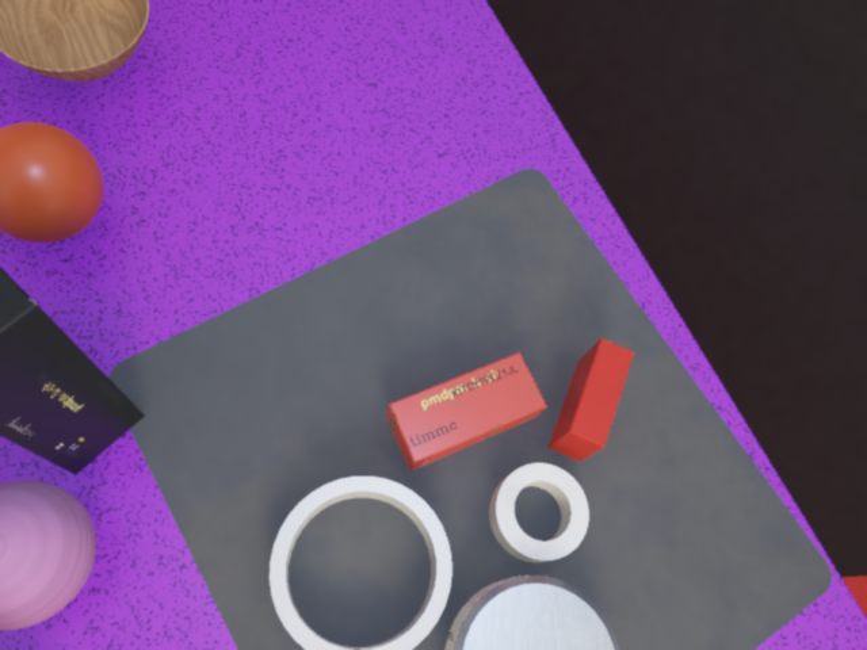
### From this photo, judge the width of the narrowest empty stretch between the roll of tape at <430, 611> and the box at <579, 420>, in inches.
3.2

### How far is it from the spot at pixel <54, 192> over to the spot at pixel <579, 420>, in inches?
12.0

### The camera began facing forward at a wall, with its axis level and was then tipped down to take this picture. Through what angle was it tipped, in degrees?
68

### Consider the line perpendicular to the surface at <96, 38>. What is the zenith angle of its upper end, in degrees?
0

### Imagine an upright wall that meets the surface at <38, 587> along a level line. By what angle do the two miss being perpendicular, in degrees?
50

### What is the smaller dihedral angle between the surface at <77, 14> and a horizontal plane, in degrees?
51

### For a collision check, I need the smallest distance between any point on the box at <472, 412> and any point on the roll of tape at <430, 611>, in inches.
0.5

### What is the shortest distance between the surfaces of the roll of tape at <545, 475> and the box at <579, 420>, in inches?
0.5

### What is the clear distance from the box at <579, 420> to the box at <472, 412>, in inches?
0.5

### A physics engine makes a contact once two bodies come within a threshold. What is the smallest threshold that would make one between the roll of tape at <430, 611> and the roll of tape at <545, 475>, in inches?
1.2

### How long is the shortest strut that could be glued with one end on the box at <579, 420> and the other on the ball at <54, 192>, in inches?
11.5

